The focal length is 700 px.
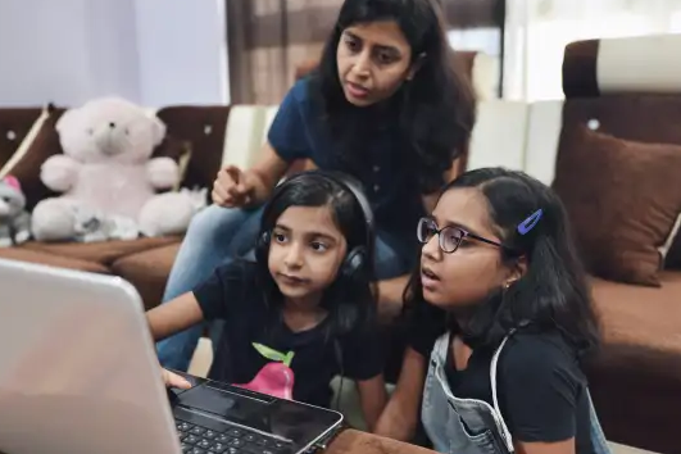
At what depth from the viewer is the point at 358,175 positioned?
4.75 feet

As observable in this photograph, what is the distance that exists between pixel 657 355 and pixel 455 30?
1494mm

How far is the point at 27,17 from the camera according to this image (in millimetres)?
2702

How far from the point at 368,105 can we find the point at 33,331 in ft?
3.36

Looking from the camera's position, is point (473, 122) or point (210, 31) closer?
point (473, 122)

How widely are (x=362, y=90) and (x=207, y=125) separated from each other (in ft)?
3.80

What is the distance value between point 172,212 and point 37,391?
5.46ft

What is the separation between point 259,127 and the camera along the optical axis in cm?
229

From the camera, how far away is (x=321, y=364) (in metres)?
1.17

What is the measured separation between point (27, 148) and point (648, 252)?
6.09 ft

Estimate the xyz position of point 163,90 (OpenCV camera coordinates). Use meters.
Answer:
(-0.79, -0.61, 3.16)

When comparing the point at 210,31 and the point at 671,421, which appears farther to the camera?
the point at 210,31

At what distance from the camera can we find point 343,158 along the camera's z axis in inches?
56.6

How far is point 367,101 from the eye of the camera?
137 centimetres

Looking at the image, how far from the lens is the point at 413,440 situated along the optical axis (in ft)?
3.72

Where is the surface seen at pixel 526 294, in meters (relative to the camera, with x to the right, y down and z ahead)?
(0.25, 0.09, 0.92)

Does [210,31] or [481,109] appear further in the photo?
[210,31]

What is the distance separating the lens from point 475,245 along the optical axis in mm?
941

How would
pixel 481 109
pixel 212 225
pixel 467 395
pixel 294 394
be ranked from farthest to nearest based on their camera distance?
pixel 481 109, pixel 212 225, pixel 294 394, pixel 467 395

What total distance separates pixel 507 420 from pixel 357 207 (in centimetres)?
44

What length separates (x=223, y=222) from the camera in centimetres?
145

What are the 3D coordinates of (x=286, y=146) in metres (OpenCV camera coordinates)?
(-0.12, -0.18, 1.58)

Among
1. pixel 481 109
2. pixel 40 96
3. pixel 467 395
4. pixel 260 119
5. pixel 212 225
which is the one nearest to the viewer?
pixel 467 395
